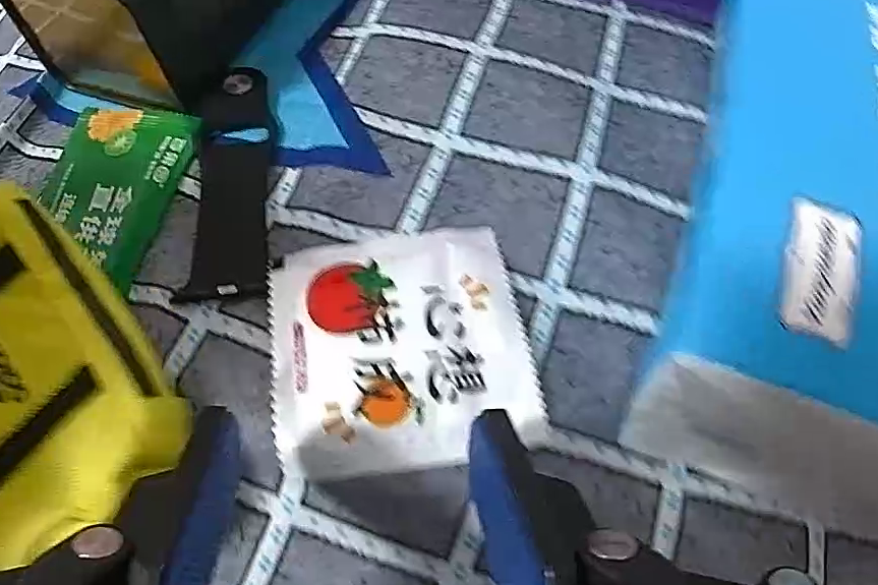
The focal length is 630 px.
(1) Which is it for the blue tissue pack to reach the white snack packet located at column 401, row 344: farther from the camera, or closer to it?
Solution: Farther.
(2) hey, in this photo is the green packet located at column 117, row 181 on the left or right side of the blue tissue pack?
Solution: Left.
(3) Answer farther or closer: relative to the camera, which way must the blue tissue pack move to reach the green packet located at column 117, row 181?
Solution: Farther.
